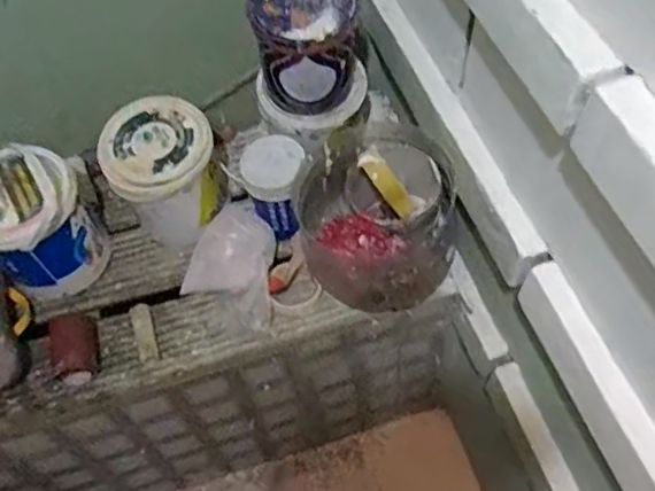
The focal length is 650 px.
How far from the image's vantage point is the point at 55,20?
1171mm

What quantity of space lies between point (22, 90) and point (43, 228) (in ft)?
1.352

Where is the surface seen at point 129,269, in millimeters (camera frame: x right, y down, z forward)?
(-337, 40, 1104)

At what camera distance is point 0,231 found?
3.035ft

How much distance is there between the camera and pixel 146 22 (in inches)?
54.21

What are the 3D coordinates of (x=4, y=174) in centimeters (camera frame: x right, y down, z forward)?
(-47.2, -10.3, 94.7)

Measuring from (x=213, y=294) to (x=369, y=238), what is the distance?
0.278m

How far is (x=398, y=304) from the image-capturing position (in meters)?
0.989

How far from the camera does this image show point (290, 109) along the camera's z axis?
0.989 metres

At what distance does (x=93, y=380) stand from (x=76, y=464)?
26.5 centimetres

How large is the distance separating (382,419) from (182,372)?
580 mm

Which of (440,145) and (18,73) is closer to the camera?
(440,145)

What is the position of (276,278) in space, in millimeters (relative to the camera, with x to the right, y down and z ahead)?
(-83, 53, 1055)

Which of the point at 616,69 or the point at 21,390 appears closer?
the point at 616,69

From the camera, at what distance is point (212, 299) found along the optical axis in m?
1.037

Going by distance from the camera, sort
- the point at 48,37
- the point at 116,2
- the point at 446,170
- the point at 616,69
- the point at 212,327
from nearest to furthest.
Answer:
the point at 616,69, the point at 446,170, the point at 212,327, the point at 48,37, the point at 116,2

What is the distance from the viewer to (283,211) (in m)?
1.058

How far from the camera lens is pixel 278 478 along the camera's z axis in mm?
1399

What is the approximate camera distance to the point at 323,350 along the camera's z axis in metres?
1.100

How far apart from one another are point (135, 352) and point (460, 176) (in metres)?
0.560

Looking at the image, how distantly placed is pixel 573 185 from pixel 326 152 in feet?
1.323

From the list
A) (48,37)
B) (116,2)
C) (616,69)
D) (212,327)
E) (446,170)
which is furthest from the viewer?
(116,2)

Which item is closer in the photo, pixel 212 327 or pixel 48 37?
pixel 212 327
